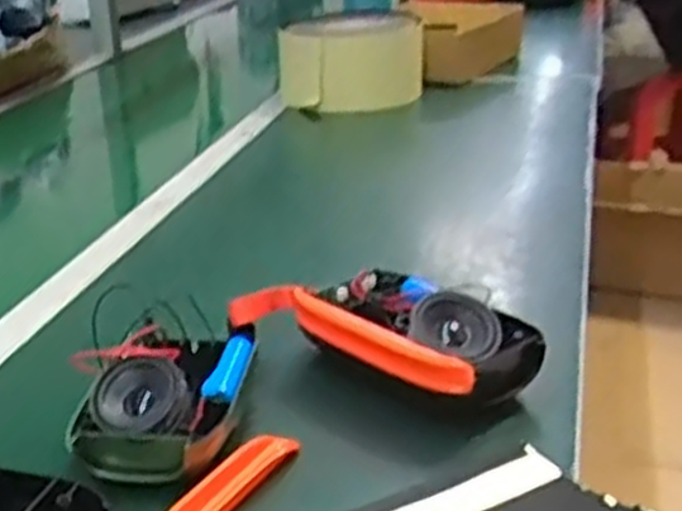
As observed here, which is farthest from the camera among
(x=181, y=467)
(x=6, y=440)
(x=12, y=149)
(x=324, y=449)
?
(x=12, y=149)

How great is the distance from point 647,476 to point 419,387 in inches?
54.83

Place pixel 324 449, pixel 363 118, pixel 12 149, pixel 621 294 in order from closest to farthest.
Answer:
pixel 324 449 → pixel 363 118 → pixel 12 149 → pixel 621 294

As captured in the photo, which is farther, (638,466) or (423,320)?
(638,466)

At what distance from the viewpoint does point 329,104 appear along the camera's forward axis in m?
1.410

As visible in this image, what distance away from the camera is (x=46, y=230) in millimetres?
1991

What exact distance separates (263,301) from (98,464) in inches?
7.17

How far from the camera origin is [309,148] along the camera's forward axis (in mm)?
1374

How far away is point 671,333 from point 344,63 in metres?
1.599

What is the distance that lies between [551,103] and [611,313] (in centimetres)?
133.5

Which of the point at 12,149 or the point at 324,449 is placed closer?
the point at 324,449

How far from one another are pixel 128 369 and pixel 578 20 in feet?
5.937

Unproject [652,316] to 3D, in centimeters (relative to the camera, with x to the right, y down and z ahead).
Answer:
(78.3, 16.1, 260.9)

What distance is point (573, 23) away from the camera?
2154 mm

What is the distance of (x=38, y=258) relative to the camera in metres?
1.995

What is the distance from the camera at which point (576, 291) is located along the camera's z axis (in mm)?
809

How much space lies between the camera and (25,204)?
1917mm

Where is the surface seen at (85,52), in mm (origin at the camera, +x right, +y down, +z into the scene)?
(-518, -412, 1973)

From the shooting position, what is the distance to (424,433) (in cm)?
60.2

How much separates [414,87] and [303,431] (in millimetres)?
851

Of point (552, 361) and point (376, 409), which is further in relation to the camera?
point (552, 361)

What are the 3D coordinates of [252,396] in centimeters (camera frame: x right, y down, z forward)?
(-5.9, 9.4, 64.5)

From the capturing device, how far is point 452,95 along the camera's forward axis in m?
1.374
